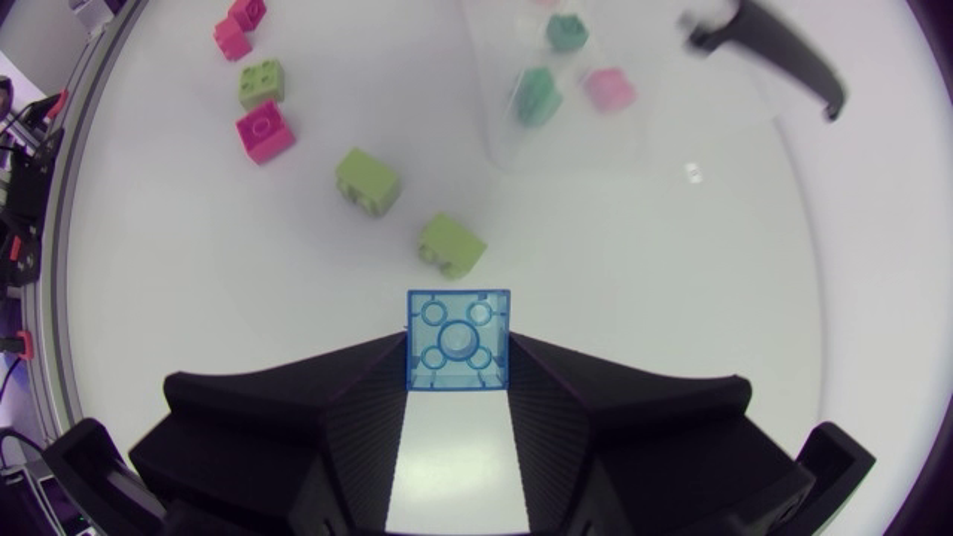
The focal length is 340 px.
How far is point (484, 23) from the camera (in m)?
0.248
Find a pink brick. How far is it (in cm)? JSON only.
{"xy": [265, 134], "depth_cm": 18.1}
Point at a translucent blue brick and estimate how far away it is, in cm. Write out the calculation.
Position in the image: (457, 319)
Opposite edges: (458, 291), (458, 389)
Size in the image = 389 - 291 = 98 px
Real size: about 2.9 cm
Distance = focal length * real size / size in the image = 340 * 2.9 / 98 = 10.1 cm
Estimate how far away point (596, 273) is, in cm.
21.6
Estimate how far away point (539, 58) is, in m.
0.247
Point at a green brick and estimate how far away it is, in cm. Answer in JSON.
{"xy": [262, 76], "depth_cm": 18.8}
